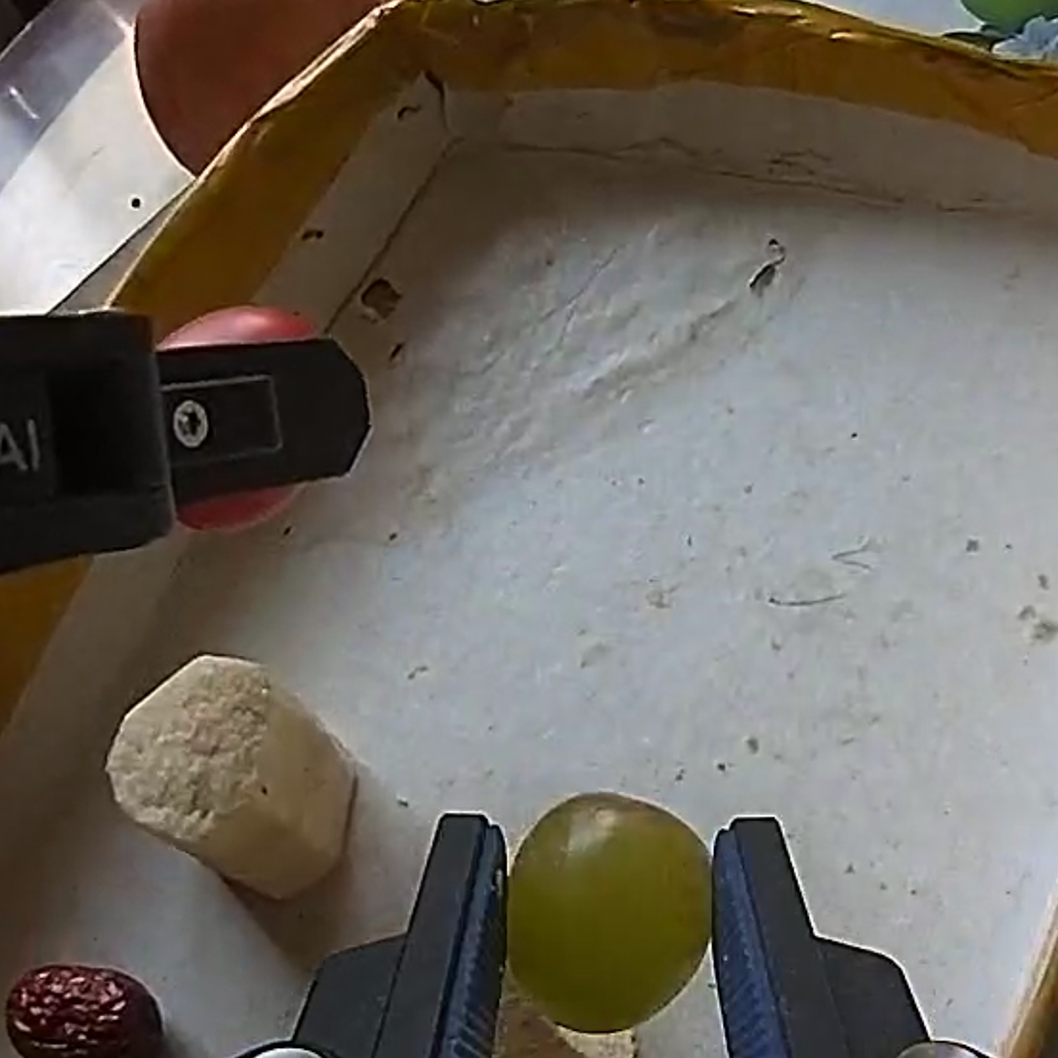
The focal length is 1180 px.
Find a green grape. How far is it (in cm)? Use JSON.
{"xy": [609, 911], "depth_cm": 11.8}
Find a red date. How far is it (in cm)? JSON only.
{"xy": [83, 1016], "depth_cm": 17.4}
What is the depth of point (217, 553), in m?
0.236
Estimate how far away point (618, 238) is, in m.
0.245
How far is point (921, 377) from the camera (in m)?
0.207
